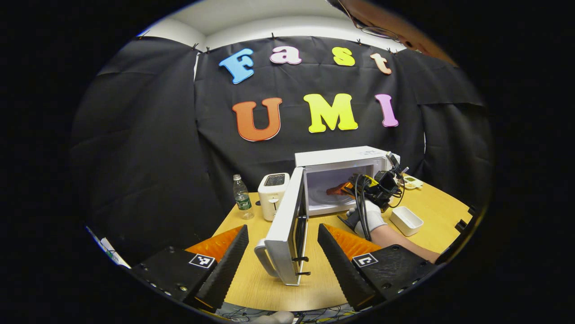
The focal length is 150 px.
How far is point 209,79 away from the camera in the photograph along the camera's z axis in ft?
2.378

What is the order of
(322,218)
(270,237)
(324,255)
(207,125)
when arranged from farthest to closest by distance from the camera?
1. (207,125)
2. (322,218)
3. (324,255)
4. (270,237)

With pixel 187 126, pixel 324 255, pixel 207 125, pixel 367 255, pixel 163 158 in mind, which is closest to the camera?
pixel 367 255

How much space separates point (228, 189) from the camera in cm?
88.1

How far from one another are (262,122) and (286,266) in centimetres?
81.9

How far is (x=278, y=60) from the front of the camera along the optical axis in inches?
29.15

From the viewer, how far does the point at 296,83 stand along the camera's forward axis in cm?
79.5

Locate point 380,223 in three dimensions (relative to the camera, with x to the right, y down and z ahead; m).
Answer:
(0.204, 0.145, 0.235)

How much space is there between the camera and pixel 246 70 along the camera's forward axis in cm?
74.3

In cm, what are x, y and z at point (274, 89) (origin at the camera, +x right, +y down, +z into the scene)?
(-7.4, -53.6, 79.5)

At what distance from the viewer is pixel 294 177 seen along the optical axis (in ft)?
1.215

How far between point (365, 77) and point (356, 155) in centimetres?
81.8

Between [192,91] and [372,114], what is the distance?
1242 millimetres

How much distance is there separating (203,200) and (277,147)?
23.90 inches

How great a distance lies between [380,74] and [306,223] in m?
1.296

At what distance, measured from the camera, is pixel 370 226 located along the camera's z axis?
24.5cm

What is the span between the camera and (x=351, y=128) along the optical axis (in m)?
0.861

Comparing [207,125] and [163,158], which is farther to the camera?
[207,125]

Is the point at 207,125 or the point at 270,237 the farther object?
the point at 207,125

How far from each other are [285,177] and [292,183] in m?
0.279

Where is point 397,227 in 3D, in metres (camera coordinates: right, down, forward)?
(0.384, 0.246, 0.334)

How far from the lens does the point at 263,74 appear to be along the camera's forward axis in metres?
0.763

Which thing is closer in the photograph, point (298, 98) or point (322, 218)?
point (322, 218)
